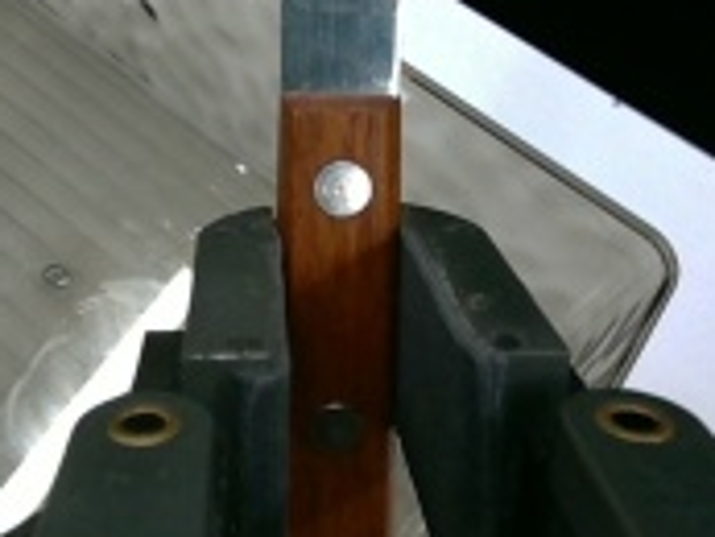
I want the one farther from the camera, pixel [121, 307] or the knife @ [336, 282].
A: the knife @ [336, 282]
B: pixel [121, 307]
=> B
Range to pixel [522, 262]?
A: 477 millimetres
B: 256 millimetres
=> B
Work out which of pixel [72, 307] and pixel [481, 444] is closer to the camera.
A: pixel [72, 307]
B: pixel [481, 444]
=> B
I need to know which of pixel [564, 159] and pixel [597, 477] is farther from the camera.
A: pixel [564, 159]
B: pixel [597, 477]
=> A
